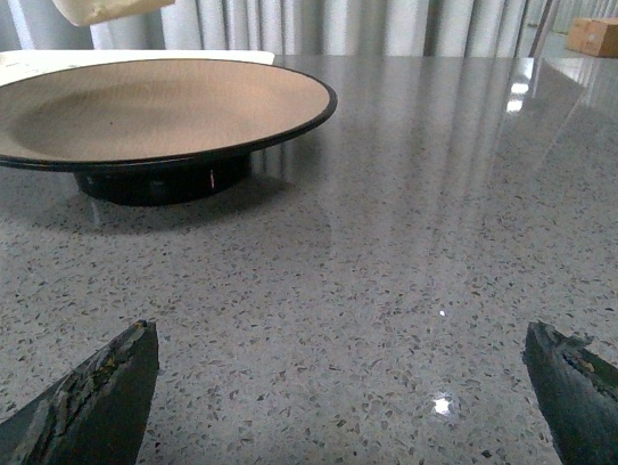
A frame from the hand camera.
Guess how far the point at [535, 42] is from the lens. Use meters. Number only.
0.741
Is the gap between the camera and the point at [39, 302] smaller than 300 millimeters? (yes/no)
Yes
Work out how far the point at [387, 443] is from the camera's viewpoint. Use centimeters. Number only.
12.8
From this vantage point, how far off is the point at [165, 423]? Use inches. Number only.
5.1
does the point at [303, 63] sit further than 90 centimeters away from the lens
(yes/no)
No
